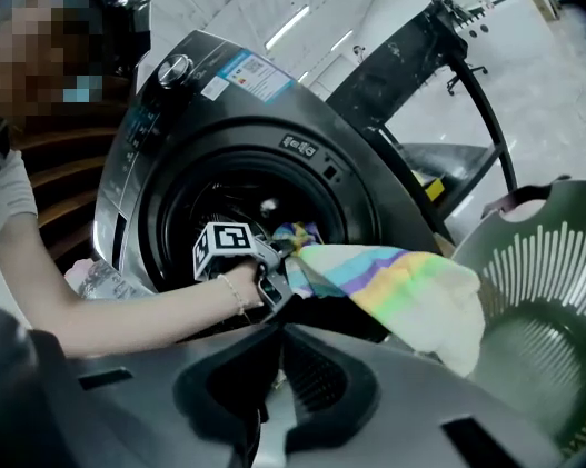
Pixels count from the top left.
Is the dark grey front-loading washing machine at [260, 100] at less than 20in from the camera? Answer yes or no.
yes
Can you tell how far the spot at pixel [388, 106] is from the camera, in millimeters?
~337mm
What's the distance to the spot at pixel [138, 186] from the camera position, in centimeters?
~23.7cm
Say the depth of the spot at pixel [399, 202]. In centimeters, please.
~29.5cm
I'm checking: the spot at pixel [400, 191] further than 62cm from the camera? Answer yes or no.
no
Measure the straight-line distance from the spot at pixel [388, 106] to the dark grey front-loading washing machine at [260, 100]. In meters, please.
~0.336m
